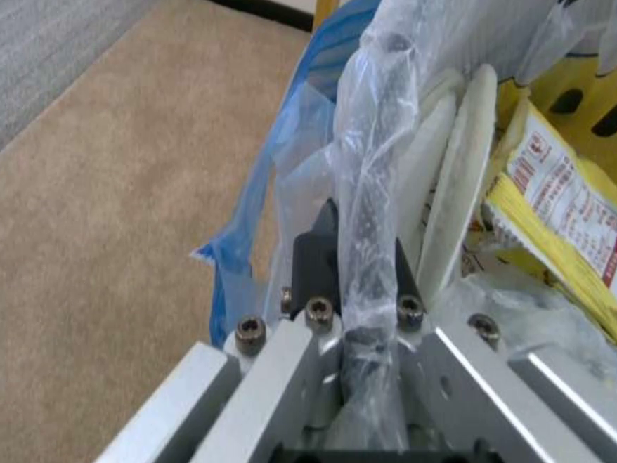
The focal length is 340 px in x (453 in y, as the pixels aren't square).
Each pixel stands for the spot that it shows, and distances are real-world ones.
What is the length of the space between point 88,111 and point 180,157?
0.23 m

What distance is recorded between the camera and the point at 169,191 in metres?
0.65

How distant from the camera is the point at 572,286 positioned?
6.57 inches

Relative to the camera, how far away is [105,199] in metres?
0.62

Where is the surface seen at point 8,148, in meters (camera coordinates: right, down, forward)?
(-0.563, -0.116, 0.646)

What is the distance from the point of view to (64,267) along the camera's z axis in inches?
20.91

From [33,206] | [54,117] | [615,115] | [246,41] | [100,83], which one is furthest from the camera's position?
[246,41]

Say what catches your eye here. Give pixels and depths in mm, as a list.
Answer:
- yellow wrapper (570, 220): 171 mm

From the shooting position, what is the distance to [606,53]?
5.97 inches

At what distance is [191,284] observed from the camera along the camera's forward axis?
54.6 centimetres

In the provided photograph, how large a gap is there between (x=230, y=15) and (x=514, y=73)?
1.11 meters

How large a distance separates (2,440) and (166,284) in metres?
0.23

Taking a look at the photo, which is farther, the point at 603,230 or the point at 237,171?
the point at 237,171

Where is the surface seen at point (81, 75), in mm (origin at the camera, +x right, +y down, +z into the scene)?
(-534, -276, 810)

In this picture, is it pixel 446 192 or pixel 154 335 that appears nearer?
pixel 446 192

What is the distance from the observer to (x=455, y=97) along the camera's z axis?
0.486ft

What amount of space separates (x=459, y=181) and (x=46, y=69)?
98.2cm

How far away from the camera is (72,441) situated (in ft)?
1.34
